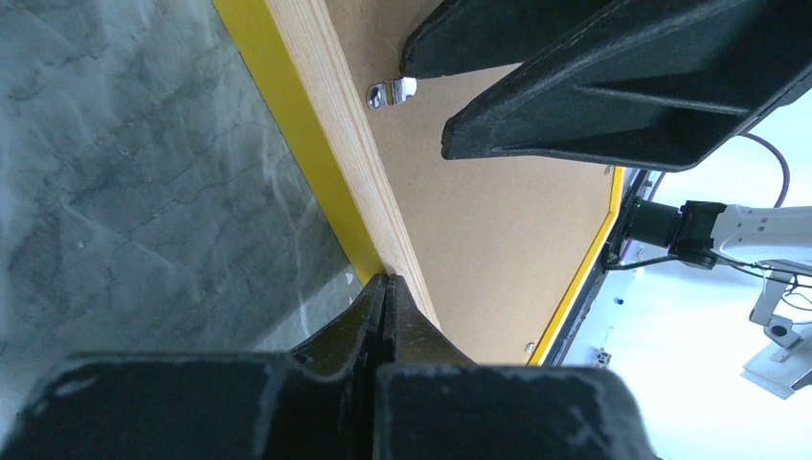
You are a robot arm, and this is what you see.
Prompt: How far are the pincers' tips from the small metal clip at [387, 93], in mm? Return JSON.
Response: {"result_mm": 65}

